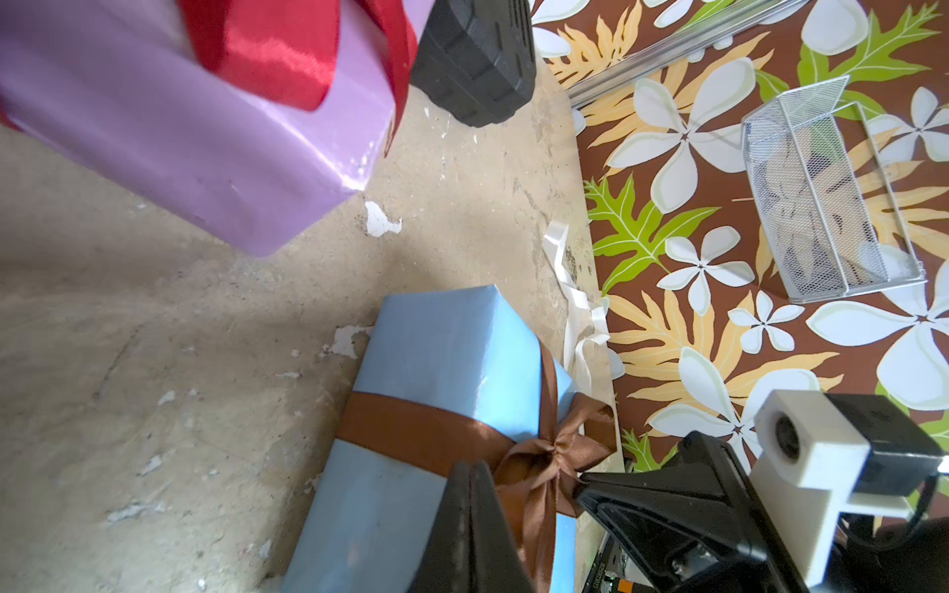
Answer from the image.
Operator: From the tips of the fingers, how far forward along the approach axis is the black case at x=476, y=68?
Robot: 21.4 centimetres.
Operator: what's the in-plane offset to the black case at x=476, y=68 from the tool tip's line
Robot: Right by 0.3 centimetres; up by 11.4 centimetres.
